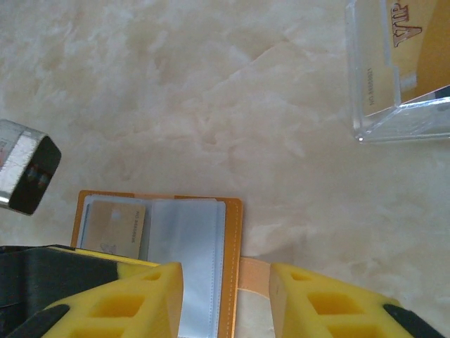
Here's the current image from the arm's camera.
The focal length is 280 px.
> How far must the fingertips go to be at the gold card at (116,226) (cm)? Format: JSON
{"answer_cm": 16.2}
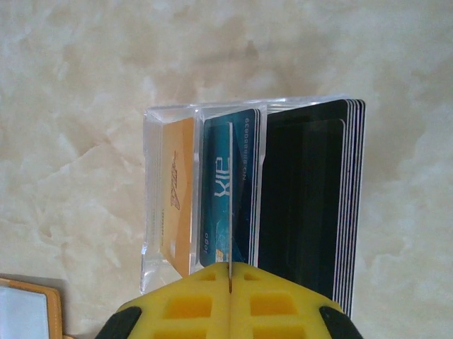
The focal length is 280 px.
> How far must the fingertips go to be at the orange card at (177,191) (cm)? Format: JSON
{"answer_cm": 7.4}
